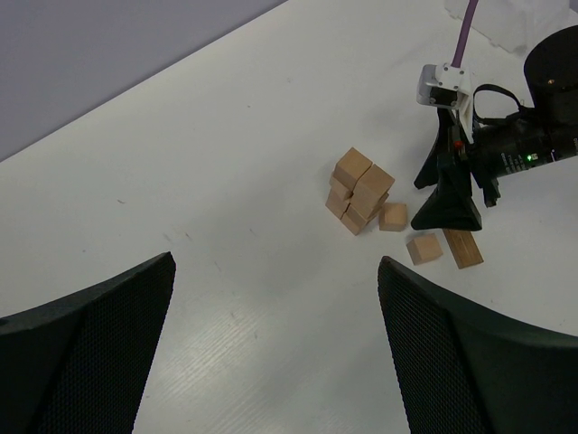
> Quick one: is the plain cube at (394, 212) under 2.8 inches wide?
Yes.
